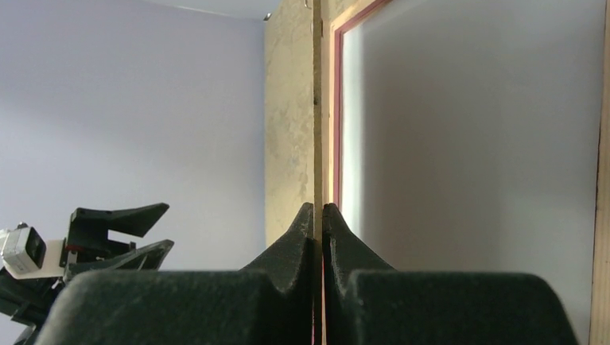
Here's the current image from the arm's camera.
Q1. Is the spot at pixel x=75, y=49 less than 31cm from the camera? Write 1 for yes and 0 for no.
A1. 0

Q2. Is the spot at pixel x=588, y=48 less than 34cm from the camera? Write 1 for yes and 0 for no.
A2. 1

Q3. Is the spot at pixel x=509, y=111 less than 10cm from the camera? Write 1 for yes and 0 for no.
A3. 0

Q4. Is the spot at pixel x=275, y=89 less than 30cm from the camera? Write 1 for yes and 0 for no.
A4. 0

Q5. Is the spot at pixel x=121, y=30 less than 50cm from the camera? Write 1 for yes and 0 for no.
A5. 0

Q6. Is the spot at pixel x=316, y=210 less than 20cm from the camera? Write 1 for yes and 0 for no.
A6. 1

